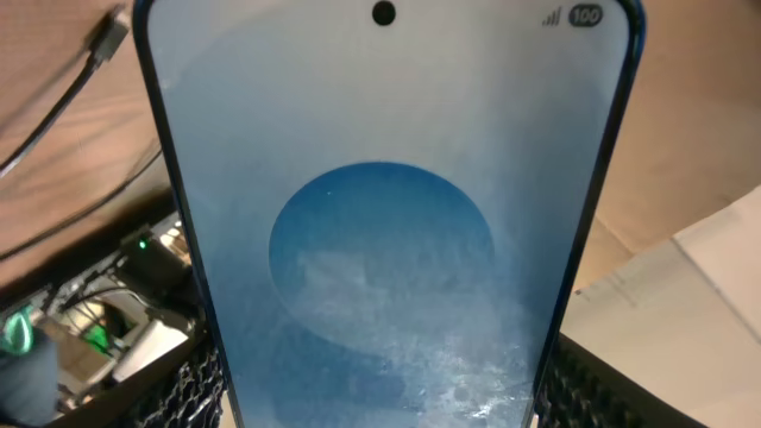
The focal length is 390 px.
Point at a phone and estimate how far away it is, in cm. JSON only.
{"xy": [389, 128], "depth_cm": 6.4}
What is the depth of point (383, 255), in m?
0.075
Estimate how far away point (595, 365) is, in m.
0.075
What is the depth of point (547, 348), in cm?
8.4
